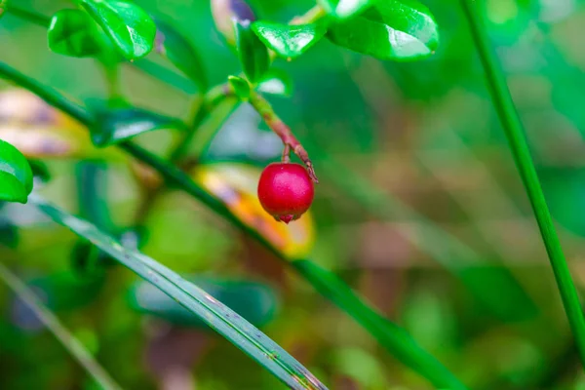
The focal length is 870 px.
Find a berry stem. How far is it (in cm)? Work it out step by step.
Position in the image: (282, 132)
Opposite edges: (252, 91), (318, 181)
Apparent size = √((318 - 252)² + (181 - 91)²) = 112 px
True size ≈ 1.4 cm
Distance from the camera = focal length · true size / apparent size = 870 · 1.4 / 112 = 10.9 cm
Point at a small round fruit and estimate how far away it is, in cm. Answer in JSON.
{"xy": [286, 191], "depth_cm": 10.6}
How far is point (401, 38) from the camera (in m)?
0.104
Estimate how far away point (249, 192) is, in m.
0.151
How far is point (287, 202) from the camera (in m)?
0.106
